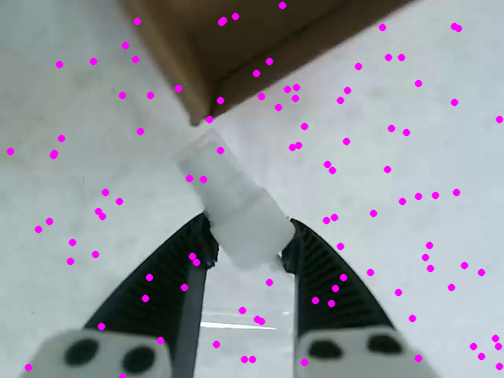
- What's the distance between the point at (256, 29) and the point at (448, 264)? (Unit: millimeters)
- 160 millimetres.
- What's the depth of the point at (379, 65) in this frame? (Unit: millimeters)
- 152 millimetres.
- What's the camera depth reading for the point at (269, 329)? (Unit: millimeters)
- 199 millimetres.
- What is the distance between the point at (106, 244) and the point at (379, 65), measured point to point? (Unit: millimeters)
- 148 millimetres.
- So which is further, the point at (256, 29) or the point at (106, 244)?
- The point at (106, 244).
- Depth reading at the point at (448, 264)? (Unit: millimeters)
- 199 millimetres.
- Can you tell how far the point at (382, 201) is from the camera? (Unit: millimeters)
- 178 millimetres.
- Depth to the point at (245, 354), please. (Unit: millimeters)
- 204 millimetres.
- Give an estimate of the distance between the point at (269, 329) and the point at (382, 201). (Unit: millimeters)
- 94 millimetres.
